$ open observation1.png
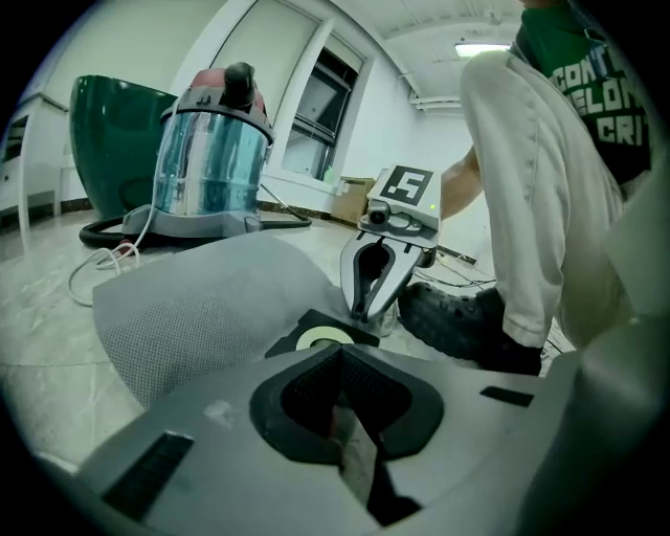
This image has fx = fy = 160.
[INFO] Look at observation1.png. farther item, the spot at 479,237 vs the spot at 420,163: the spot at 420,163
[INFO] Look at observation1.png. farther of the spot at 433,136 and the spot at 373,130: the spot at 433,136
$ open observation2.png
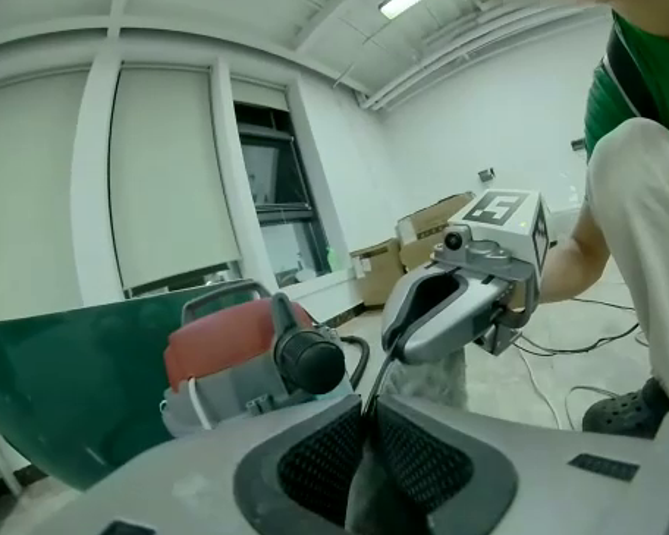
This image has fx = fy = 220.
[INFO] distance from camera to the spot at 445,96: 2.2 m
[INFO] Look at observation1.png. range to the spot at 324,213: 1.8 m
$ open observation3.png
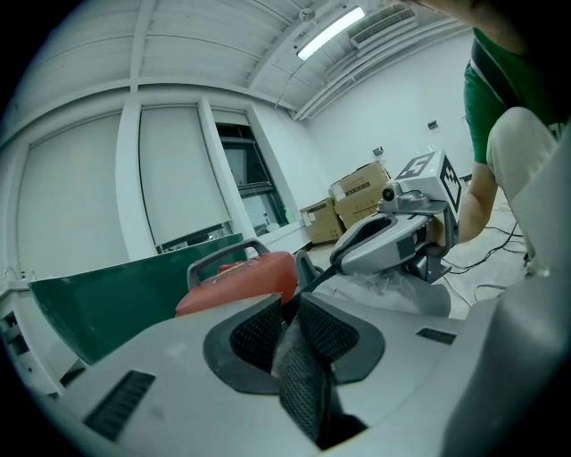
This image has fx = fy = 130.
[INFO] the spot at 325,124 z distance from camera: 2.4 m
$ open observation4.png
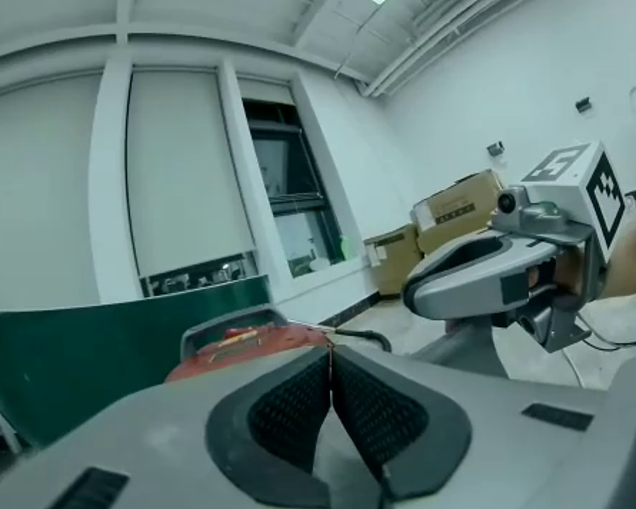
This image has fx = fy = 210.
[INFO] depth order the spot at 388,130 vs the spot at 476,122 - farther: the spot at 388,130
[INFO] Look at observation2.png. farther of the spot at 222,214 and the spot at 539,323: the spot at 222,214
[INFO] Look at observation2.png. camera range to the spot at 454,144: 2.3 m
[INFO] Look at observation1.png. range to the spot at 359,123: 1.5 m
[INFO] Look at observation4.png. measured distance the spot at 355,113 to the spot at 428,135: 1.0 m
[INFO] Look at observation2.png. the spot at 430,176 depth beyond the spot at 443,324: 2.5 m
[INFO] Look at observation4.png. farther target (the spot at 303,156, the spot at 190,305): the spot at 303,156
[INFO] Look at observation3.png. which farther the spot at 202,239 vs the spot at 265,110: the spot at 265,110
